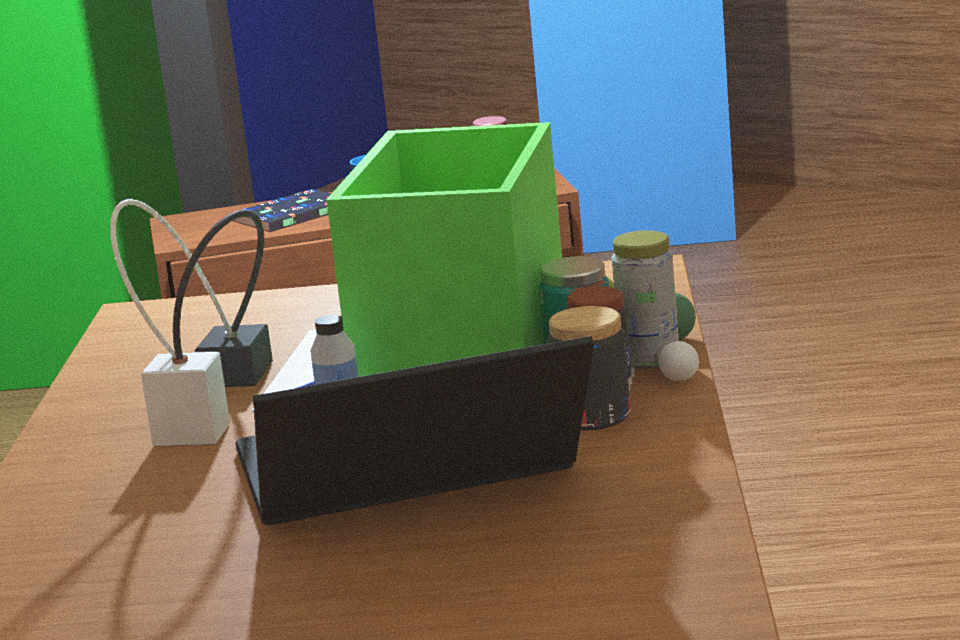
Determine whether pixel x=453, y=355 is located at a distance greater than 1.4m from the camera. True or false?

True.

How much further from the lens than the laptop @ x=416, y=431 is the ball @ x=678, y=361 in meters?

Approx. 0.29m.

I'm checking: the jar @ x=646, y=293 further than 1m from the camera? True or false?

True.

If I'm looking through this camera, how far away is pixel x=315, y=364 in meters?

Approx. 2.10m.

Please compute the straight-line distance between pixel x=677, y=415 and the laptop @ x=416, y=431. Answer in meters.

Approx. 0.34m.

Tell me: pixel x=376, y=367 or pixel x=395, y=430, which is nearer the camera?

Pixel x=395, y=430.

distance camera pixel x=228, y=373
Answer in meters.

Approx. 2.24m.

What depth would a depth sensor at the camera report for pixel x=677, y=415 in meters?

Approx. 2.03m.

